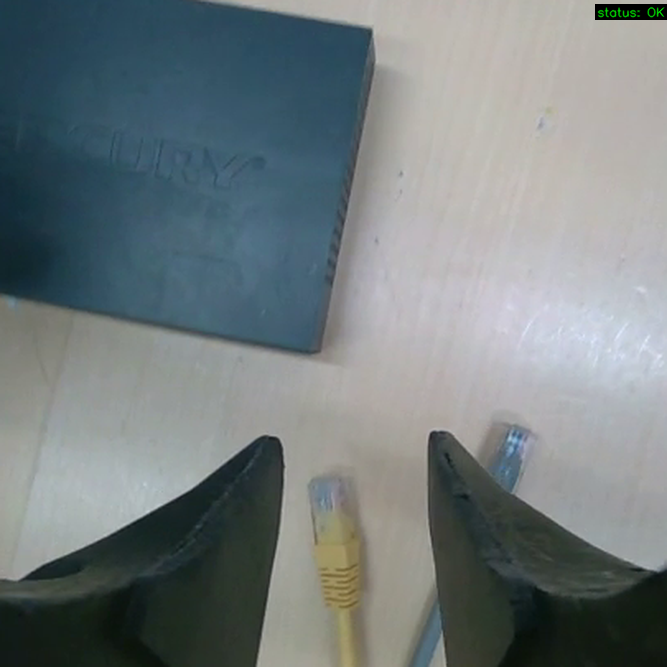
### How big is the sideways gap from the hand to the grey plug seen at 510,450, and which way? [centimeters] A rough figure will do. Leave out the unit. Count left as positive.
-5

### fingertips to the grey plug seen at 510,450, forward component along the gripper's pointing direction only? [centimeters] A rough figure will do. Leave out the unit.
3

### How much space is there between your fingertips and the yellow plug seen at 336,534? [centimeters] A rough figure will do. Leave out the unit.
7

